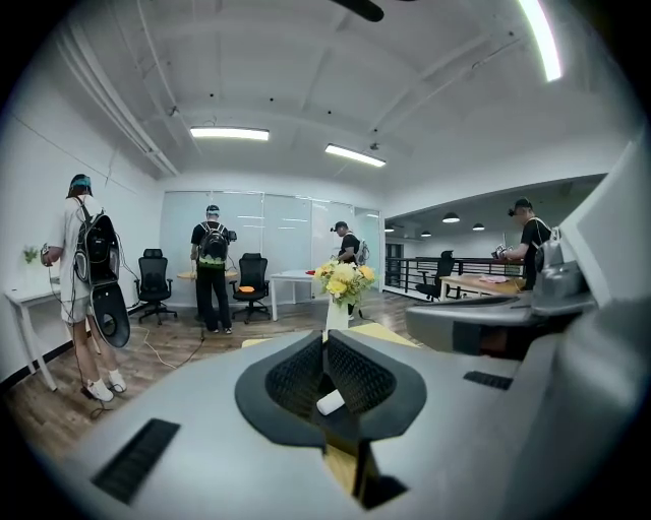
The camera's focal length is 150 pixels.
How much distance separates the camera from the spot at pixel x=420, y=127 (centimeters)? 235.9 cm
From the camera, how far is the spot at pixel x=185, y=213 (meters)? 2.425 m
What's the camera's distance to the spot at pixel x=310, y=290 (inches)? 136.3 in
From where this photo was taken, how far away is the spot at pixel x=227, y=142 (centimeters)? 257.5 cm
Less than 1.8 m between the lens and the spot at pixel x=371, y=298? no
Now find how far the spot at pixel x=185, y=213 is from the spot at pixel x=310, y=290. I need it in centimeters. 316.4 cm
